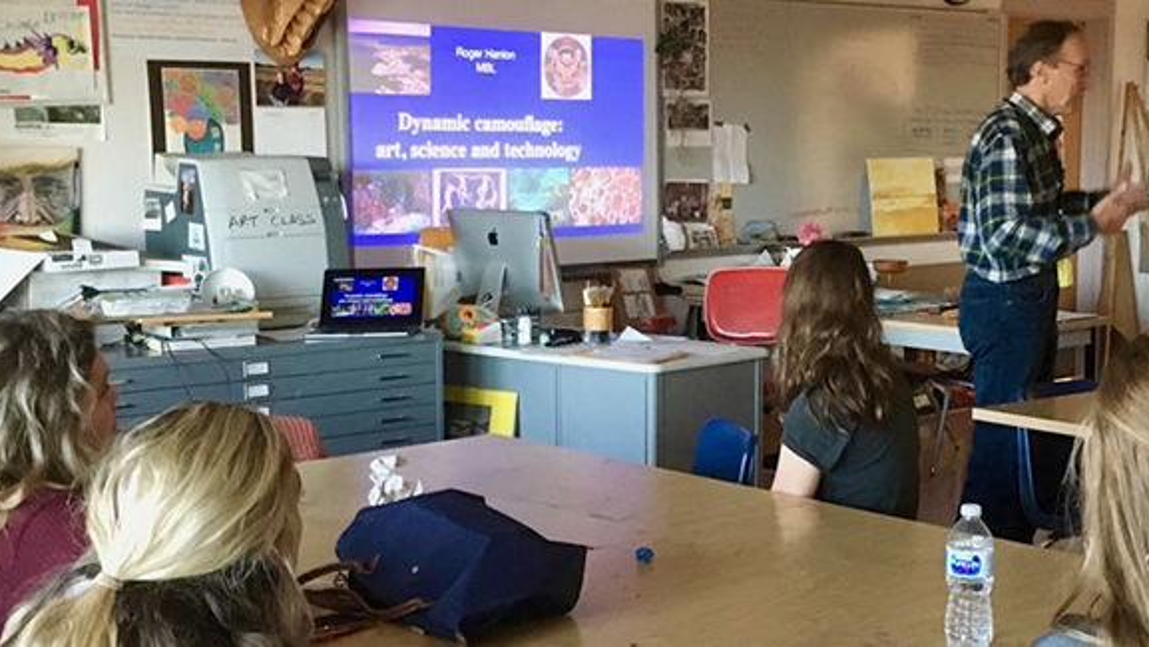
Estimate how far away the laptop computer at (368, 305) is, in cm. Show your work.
Endpoints: (320, 301), (426, 301)
True span ≈ 33.7 cm
Span in the image = 426 − 320 = 106 px
Focal length ≈ 1720 px
Distance = focal length × true span / span in the image = 1720 × 33.7 / 106 = 546.8 cm
